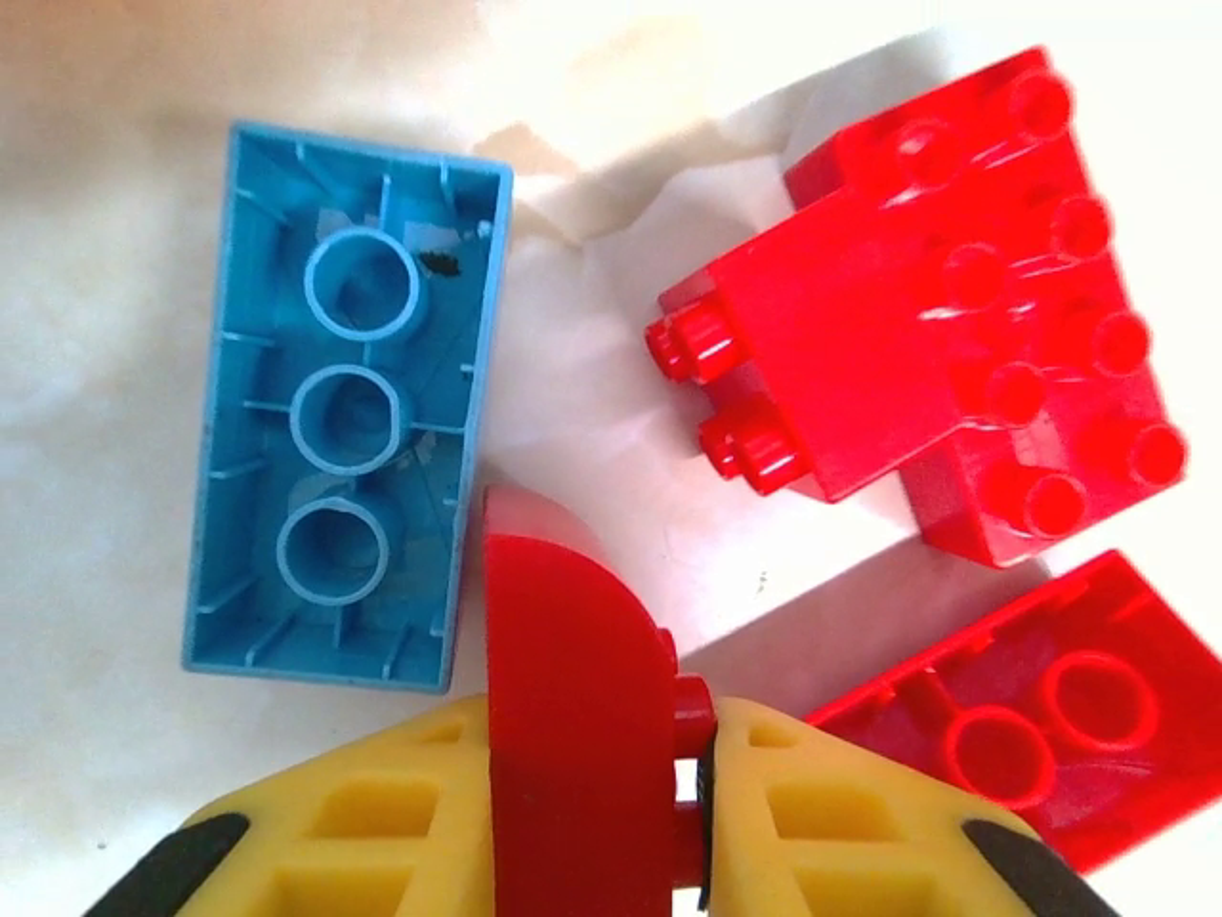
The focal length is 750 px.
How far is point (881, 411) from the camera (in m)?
0.086
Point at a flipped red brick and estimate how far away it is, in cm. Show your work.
Position in the image: (1032, 717)
Edges: (977, 623), (1109, 859)
Apparent span = √((1109 - 977)² + (859 - 623)²) = 270 px
Real span ≈ 3.9 cm
Distance = focal length · real span / apparent span = 750 · 3.9 / 270 = 10.8 cm
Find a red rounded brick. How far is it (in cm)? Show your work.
Position in the image: (564, 667)
Edges: (490, 726), (677, 723)
Apparent span = √((677 - 490)² + (726 - 723)²) = 187 px
Real span ≈ 1.9 cm
Distance = focal length · real span / apparent span = 750 · 1.9 / 187 = 7.6 cm
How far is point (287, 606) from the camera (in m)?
0.105
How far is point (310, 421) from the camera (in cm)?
9.5
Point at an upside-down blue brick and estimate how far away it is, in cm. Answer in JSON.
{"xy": [342, 400], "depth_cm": 10.2}
